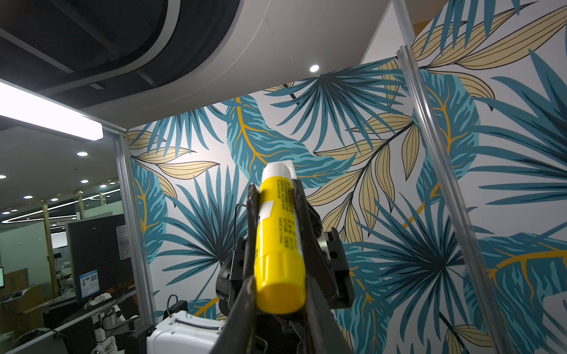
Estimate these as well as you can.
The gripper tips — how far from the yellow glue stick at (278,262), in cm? approximately 2.0 cm
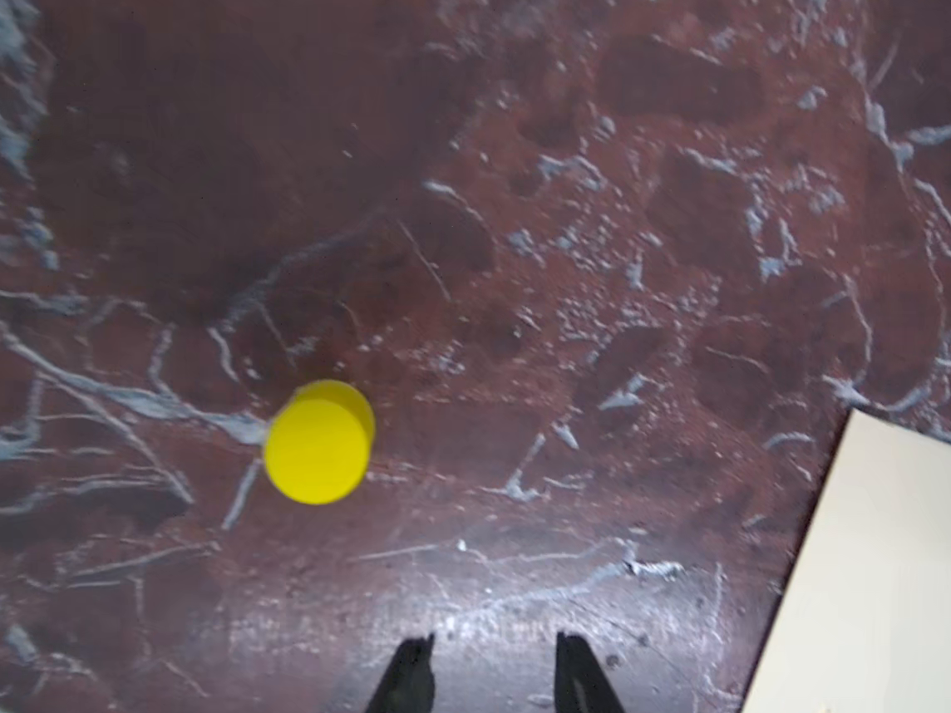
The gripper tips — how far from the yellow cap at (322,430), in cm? approximately 6.6 cm
